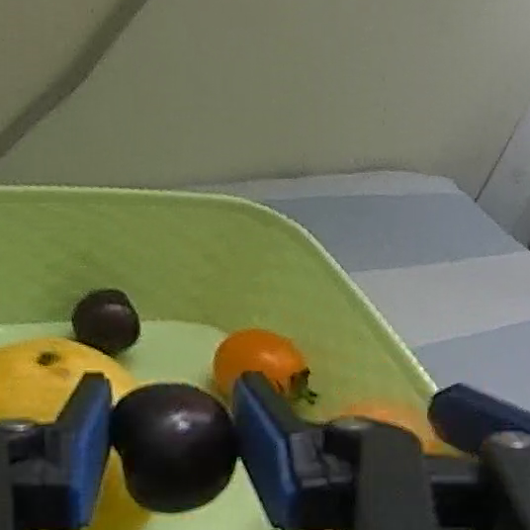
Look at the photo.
Input: Which of the image's two halves, left or right, should you print if you want the big yellow fruit seen at (29, 397) out of the print?
Output: Right.
Input: Pushing the dark plum seen at (175, 461) in a straight line until it touches the big yellow fruit seen at (29, 397): which way does the dark plum seen at (175, 461) travel in the camera's view, left or right?
Output: Left.
